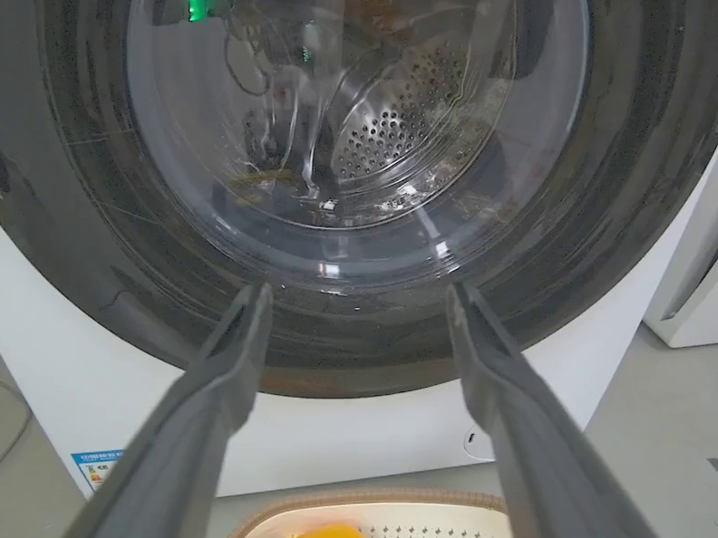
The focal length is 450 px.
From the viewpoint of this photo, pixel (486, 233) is 37.9 cm away.
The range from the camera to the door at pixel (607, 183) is 32.5 cm.
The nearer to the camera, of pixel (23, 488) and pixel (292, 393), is pixel (292, 393).
